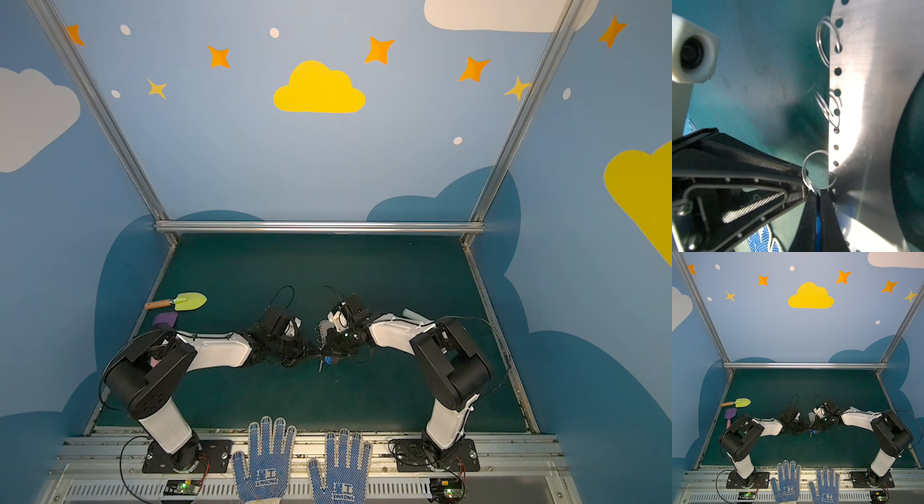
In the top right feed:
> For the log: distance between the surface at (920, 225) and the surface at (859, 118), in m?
roughly 0.062 meters
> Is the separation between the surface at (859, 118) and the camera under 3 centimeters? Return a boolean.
false
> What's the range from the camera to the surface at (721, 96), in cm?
roughly 24.6 centimeters
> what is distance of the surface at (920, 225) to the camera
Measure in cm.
roughly 7.1 centimeters
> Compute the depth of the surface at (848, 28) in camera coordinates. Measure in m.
roughly 0.065 meters
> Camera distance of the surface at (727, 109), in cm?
roughly 24.2 centimeters
